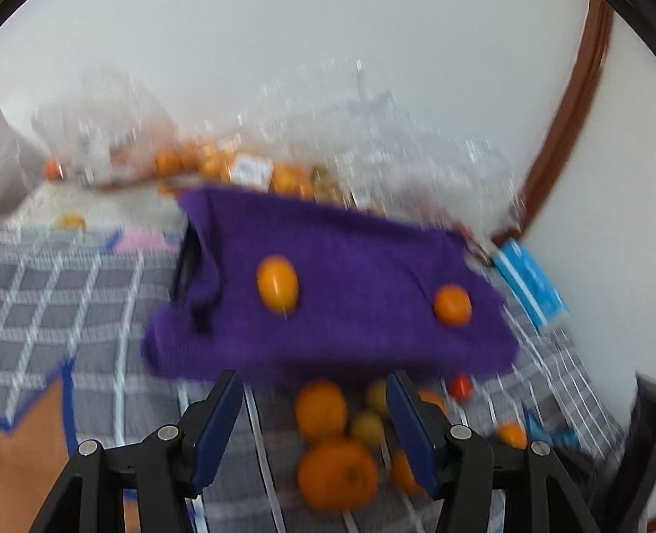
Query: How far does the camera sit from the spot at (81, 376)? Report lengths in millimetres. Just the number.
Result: 120
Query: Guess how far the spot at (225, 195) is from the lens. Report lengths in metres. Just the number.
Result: 0.287
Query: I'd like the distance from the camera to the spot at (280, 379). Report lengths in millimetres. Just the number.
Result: 164
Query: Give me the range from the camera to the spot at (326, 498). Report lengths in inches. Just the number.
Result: 4.3
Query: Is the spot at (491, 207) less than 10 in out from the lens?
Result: No
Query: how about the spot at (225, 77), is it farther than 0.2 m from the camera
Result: Yes
